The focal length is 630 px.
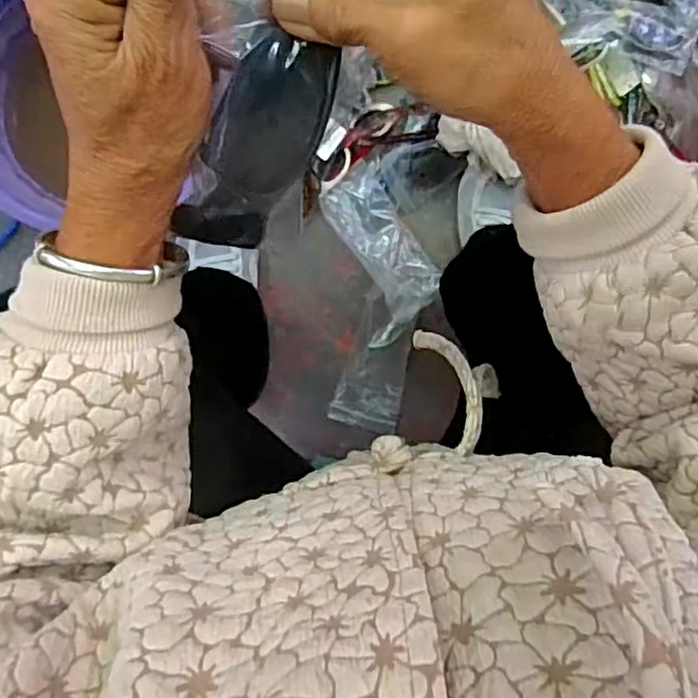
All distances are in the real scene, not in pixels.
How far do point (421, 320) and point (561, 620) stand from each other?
0.592 meters

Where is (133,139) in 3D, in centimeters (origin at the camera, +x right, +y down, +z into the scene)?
(-7.5, -7.4, 21.5)

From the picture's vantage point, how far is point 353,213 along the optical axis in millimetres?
715

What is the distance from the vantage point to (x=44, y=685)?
0.689ft

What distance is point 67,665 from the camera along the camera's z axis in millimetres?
223

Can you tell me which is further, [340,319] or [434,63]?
[340,319]

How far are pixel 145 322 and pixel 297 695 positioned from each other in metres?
0.153

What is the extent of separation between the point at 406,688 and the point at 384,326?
0.595 meters

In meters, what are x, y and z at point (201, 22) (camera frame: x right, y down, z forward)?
(-0.053, -0.118, 0.213)

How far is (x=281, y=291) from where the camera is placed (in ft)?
2.554

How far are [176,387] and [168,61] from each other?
0.139 metres

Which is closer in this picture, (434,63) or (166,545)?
(434,63)

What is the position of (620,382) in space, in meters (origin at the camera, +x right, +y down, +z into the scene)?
(0.119, 0.013, 0.273)

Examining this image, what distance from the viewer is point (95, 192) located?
23.1 centimetres

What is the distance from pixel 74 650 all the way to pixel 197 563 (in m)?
0.044

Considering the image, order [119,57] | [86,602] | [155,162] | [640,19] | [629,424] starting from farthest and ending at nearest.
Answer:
[640,19] > [629,424] > [86,602] > [155,162] > [119,57]

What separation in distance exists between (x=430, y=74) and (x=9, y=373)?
0.189 metres

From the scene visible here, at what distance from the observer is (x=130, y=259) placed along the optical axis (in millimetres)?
252

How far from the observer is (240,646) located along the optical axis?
0.658 ft

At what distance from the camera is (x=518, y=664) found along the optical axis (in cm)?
17.1

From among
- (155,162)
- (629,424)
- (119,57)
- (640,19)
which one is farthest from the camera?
(640,19)

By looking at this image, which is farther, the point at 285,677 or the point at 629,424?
the point at 629,424

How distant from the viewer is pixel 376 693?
16.5 cm
